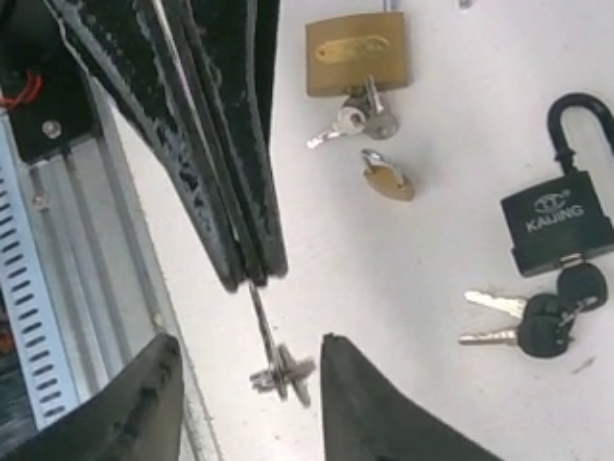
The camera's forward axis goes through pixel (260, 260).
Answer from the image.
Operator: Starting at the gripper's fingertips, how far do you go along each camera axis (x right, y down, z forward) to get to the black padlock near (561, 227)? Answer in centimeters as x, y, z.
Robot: (17.5, -3.7, 27.9)
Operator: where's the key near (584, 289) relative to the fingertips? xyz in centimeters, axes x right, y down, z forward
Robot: (18.6, -0.2, 27.5)
